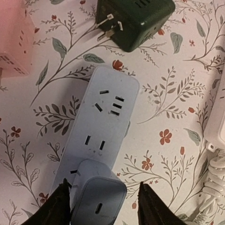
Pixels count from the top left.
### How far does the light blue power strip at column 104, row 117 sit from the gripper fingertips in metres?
0.06 metres

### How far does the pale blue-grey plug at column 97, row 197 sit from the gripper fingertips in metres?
0.01 metres

